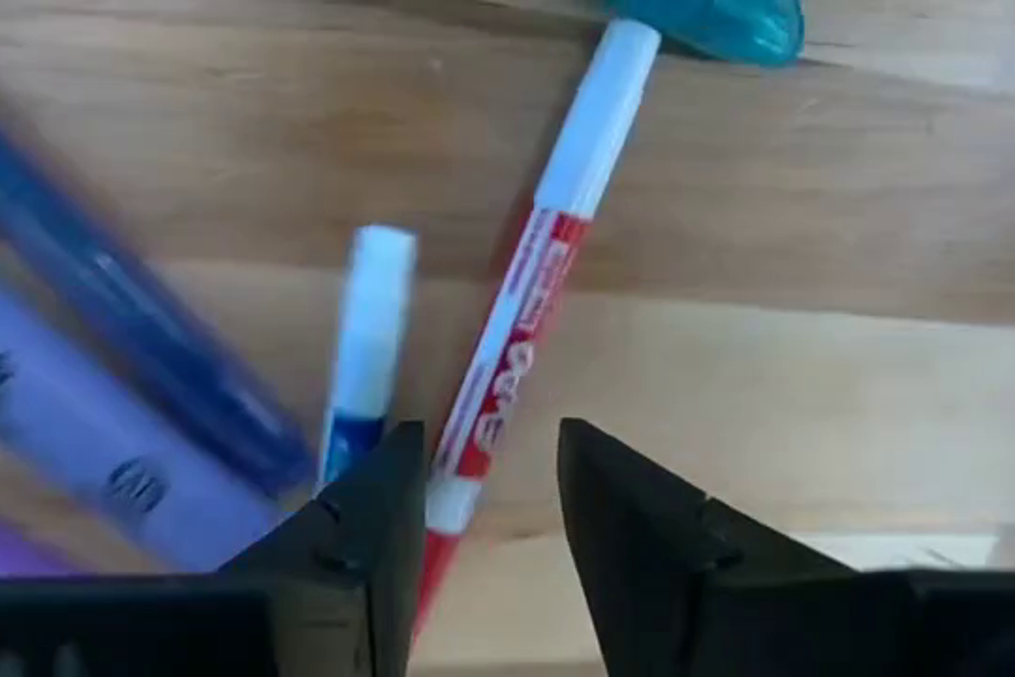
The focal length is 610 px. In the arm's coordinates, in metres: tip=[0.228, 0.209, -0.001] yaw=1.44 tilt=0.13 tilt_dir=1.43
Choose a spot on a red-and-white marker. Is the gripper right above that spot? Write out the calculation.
Red-and-white marker: at (532, 299)
Where the gripper would land: (494, 429)
Gap right in the picture ≈ 0.007 m
Gap up in the picture ≈ 0.025 m
Picture right, in the arm's axes = (cos(yaw), sin(yaw)) = (cos(1.44), sin(1.44)) = (0.130, 0.991)
Picture up, in the arm's axes = (-sin(yaw), cos(yaw)) = (-0.991, 0.130)
Move = gap right · picture right + gap up · picture up = 0.007 · (0.130, 0.991) + 0.025 · (-0.991, 0.130) = (-0.024, 0.010) m
Goal = tip + move = (0.228, 0.209) + (-0.024, 0.010) = (0.204, 0.219) m
Length of the move = √((-0.024)² + 0.010²) = 0.026 m
Lined up (within 0.02 m)? 0.026 ≥ 0.02, so no
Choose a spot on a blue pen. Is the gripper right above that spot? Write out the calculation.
Blue pen: at (74, 264)
Where the gripper would land: (494, 429)
Gap right in the picture ≈ -0.066 m
Gap up in the picture ≈ 0.035 m
Picture right, in the arm's axes = (cos(yaw), sin(yaw)) = (cos(1.44), sin(1.44)) = (0.130, 0.991)
Picture up, in the arm's axes = (-sin(yaw), cos(yaw)) = (-0.991, 0.130)
Move = gap right · picture right + gap up · picture up = -0.066 · (0.130, 0.991) + 0.035 · (-0.991, 0.130) = (-0.043, -0.061) m
Goal = tip + move = (0.228, 0.209) + (-0.043, -0.061) = (0.185, 0.148) m
Length of the move = √((-0.043)² + (-0.061)²) = 0.075 m
Lined up (within 0.02 m)? 0.075 ≥ 0.02, so no
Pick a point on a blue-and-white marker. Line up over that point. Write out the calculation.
Blue-and-white marker: at (367, 348)
Where the gripper would land: (494, 429)
Gap right in the picture ≈ -0.023 m
Gap up in the picture ≈ 0.018 m
Picture right, in the arm's axes = (cos(yaw), sin(yaw)) = (cos(1.44), sin(1.44)) = (0.130, 0.991)
Picture up, in the arm's axes = (-sin(yaw), cos(yaw)) = (-0.991, 0.130)
Move = gap right · picture right + gap up · picture up = -0.023 · (0.130, 0.991) + 0.018 · (-0.991, 0.130) = (-0.021, -0.020) m
Goal = tip + move = (0.228, 0.209) + (-0.021, -0.020) = (0.207, 0.189) m
Length of the move = √((-0.021)² + (-0.020)²) = 0.029 m
Lined up before the move (within 0.02 m)? 0.029 ≥ 0.02, so no
